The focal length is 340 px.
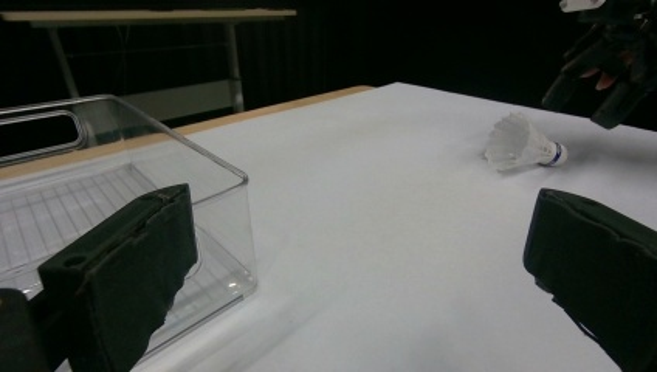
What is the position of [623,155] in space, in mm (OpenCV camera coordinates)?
(359, -37, 406)

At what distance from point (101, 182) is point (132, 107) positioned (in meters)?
0.096

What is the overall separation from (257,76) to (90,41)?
0.846 metres

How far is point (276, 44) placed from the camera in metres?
2.023

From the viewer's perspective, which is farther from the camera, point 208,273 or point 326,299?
point 326,299

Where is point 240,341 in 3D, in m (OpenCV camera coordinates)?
(-0.048, 0.084, 0.182)

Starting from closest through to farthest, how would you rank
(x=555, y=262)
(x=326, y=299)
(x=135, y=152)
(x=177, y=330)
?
(x=555, y=262)
(x=177, y=330)
(x=326, y=299)
(x=135, y=152)

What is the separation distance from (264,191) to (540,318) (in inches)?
9.36

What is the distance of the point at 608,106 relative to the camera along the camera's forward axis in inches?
12.51

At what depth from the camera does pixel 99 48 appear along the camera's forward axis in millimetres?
1657

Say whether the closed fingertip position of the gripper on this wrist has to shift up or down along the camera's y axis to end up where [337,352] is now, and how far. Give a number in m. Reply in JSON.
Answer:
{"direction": "down", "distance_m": 0.080}

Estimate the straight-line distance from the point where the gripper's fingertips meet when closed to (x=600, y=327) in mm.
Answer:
68

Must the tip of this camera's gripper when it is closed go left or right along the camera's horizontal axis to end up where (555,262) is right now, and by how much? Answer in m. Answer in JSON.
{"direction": "right", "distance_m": 0.044}

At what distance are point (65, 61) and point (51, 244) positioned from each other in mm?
1595

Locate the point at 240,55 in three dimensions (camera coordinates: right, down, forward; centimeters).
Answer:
(-51.3, -76.9, 196.2)

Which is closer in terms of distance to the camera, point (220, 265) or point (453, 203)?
point (220, 265)

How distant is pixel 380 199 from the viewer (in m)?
0.315

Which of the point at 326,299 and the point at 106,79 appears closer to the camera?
the point at 326,299

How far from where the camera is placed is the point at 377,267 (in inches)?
9.22

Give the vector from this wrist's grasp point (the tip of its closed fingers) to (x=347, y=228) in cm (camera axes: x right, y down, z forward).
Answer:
(0.6, 2.7, 16.0)

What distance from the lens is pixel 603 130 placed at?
485 mm

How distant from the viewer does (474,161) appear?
0.386 metres

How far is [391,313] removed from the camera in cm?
19.9

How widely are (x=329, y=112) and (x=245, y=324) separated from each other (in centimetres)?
40.8

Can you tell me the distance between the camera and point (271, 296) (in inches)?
8.28

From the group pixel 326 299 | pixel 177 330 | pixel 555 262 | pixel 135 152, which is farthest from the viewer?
pixel 135 152

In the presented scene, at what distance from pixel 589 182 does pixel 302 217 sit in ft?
0.982
